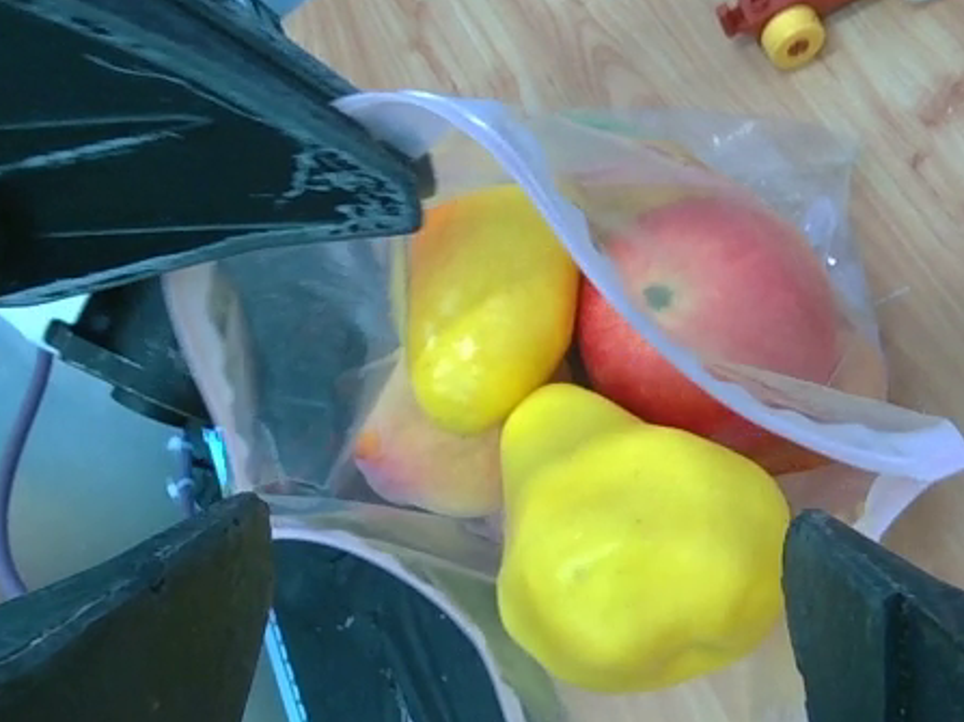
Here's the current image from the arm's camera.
After rotating the frame by 180°, which direction from the apple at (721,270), right or left, would you look to find the yellow fruit at (492,274)? Answer: right
Because of the apple, which side of the frame is the risky lane, left or right? Answer: right
